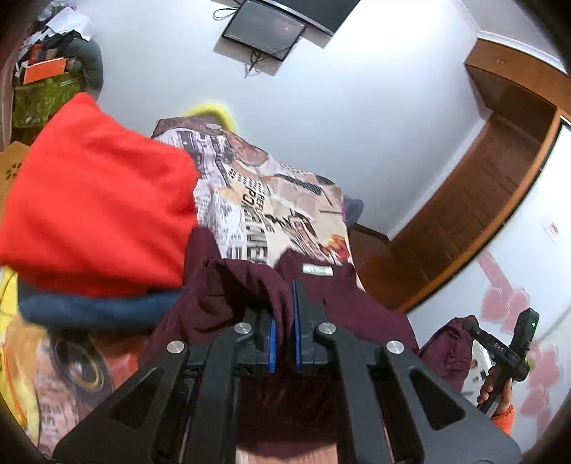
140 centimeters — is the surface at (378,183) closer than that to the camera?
no

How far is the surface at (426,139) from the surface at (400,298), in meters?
~1.465 meters

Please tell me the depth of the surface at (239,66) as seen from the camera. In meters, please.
~1.008 meters

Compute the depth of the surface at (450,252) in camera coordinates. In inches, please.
~63.4 inches

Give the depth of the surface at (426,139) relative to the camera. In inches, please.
~61.5 inches

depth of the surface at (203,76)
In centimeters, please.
~100.0 centimeters

